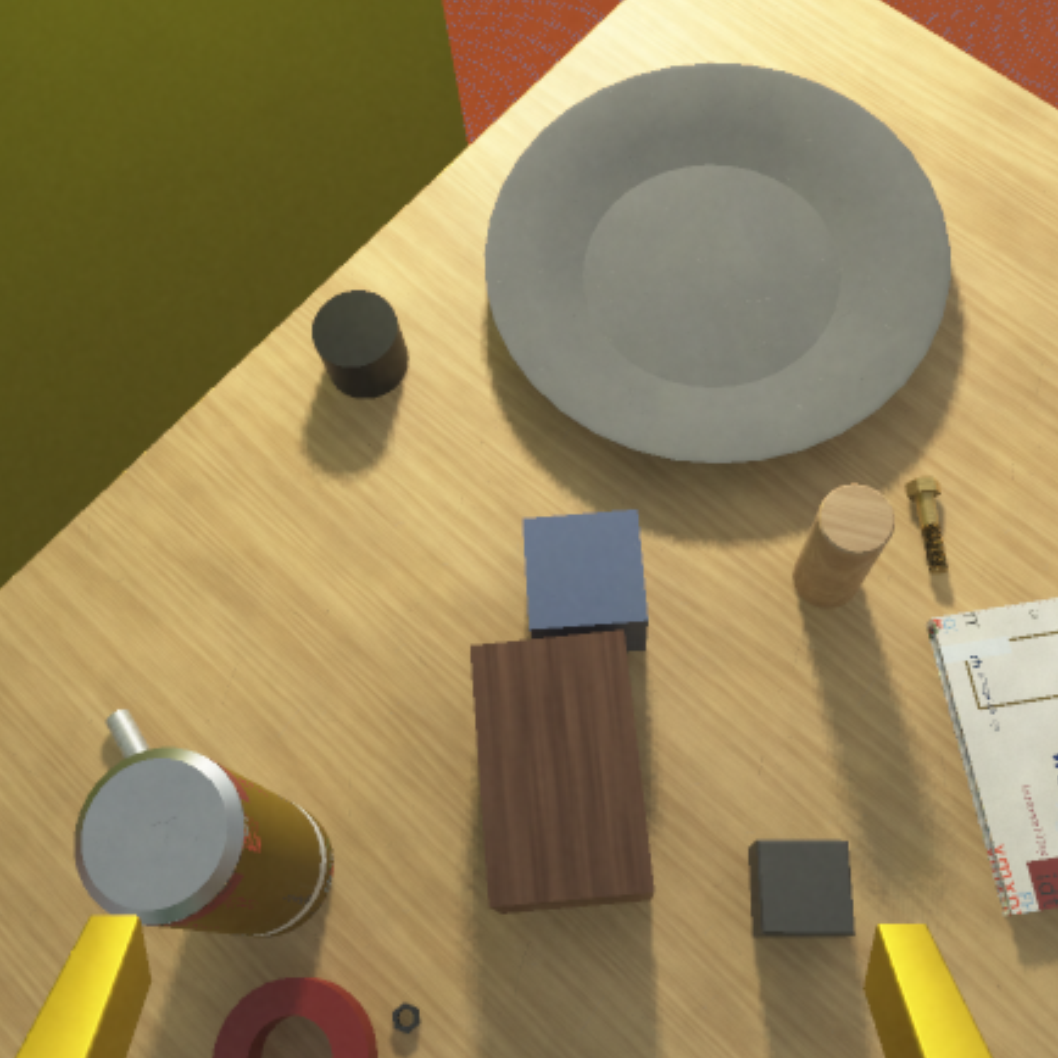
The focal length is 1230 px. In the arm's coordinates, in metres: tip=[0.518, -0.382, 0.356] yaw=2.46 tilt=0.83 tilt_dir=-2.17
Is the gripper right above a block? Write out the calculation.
Block: at (559, 773)
Going straight down, the gripper lands at: (582, 967)
Gap right in the picture: about -0.007 m
Gap up in the picture: about 0.066 m
Picture right, in the arm's axes = (cos(yaw), sin(yaw)) = (cos(2.46), sin(2.46)) = (-0.777, 0.630)
Picture up, in the arm's axes = (-sin(yaw), cos(yaw)) = (-0.630, -0.777)
Move = gap right * picture right + gap up * picture up = -0.007 * (-0.777, 0.630) + 0.066 * (-0.630, -0.777) = (-0.036, -0.056) m
New position = tip + move = (0.518, -0.382) + (-0.036, -0.056) = (0.482, -0.438) m
Length of the move = sqrt((-0.036)^2 + (-0.056)^2) = 0.067 m
Lined up (within 0.02 m)? 0.067 >= 0.02, so no
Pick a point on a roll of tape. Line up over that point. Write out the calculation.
Roll of tape: at (247, 1047)
Going straight down, the gripper lands at: (582, 967)
Gap right in the picture: about -0.124 m
Gap up in the picture: about -0.030 m
Picture right, in the arm's axes = (cos(yaw), sin(yaw)) = (cos(2.46), sin(2.46)) = (-0.777, 0.630)
Picture up, in the arm's axes = (-sin(yaw), cos(yaw)) = (-0.630, -0.777)
Move = gap right * picture right + gap up * picture up = -0.124 * (-0.777, 0.630) + (-0.030) * (-0.630, -0.777) = (0.115, -0.055) m
New position = tip + move = (0.518, -0.382) + (0.115, -0.055) = (0.633, -0.437) m
Length of the move = sqrt(0.115^2 + (-0.055)^2) = 0.127 m
Lined up before moving (within 0.02 m)? 0.127 >= 0.02, so no
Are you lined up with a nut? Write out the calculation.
Nut: at (396, 1017)
Going straight down, the gripper lands at: (582, 967)
Gap right in the picture: about -0.071 m
Gap up in the picture: about -0.019 m
Picture right, in the arm's axes = (cos(yaw), sin(yaw)) = (cos(2.46), sin(2.46)) = (-0.777, 0.630)
Picture up, in the arm's axes = (-sin(yaw), cos(yaw)) = (-0.630, -0.777)
Move = gap right * picture right + gap up * picture up = -0.071 * (-0.777, 0.630) + (-0.019) * (-0.630, -0.777) = (0.067, -0.030) m
New position = tip + move = (0.518, -0.382) + (0.067, -0.030) = (0.585, -0.412) m
Length of the move = sqrt(0.067^2 + (-0.030)^2) = 0.073 m
Lined up (within 0.02 m)? 0.073 >= 0.02, so no
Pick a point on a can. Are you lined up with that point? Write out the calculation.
Can: at (201, 849)
Going straight down, the gripper lands at: (582, 967)
Gap right in the picture: about -0.110 m
Gap up in the picture: about 0.031 m
Picture right, in the arm's axes = (cos(yaw), sin(yaw)) = (cos(2.46), sin(2.46)) = (-0.777, 0.630)
Picture up, in the arm's axes = (-sin(yaw), cos(yaw)) = (-0.630, -0.777)
Move = gap right * picture right + gap up * picture up = -0.110 * (-0.777, 0.630) + 0.031 * (-0.630, -0.777) = (0.066, -0.093) m
New position = tip + move = (0.518, -0.382) + (0.066, -0.093) = (0.584, -0.475) m
Length of the move = sqrt(0.066^2 + (-0.093)^2) = 0.114 m
Lined up (within 0.02 m)? 0.114 >= 0.02, so no
